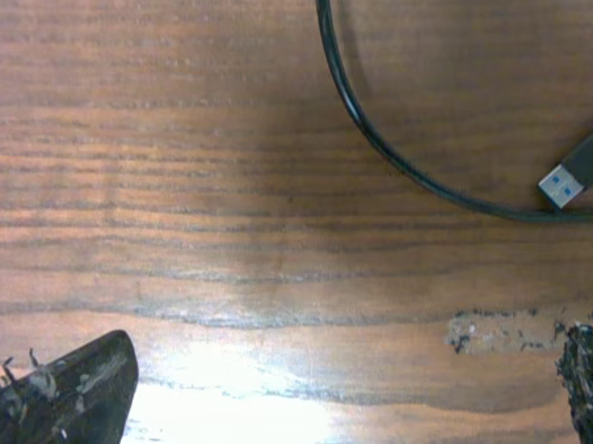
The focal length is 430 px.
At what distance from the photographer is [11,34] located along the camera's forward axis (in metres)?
0.170

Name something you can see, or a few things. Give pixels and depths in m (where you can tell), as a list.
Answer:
- thin black cable [371, 134]
- USB plug [588, 165]: 0.147 m

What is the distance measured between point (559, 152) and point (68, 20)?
193 mm

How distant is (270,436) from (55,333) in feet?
0.289

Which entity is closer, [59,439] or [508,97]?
[59,439]

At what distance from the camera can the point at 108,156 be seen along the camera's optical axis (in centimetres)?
16.6

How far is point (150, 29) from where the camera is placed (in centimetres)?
16.6

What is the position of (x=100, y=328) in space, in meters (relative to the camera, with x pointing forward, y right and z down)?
(0.165, -0.072, 0.039)

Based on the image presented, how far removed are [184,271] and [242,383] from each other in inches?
1.83

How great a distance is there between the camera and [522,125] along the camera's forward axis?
0.155 metres

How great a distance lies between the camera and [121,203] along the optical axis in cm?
16.5

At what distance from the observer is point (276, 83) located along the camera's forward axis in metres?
0.162

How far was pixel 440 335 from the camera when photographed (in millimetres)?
155

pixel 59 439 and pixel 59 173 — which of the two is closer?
pixel 59 439

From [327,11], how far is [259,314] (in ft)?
0.384

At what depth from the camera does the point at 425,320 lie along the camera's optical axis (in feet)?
0.511

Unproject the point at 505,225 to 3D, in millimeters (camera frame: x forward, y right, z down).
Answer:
(154, 80, 2)

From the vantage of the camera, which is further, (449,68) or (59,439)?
(449,68)
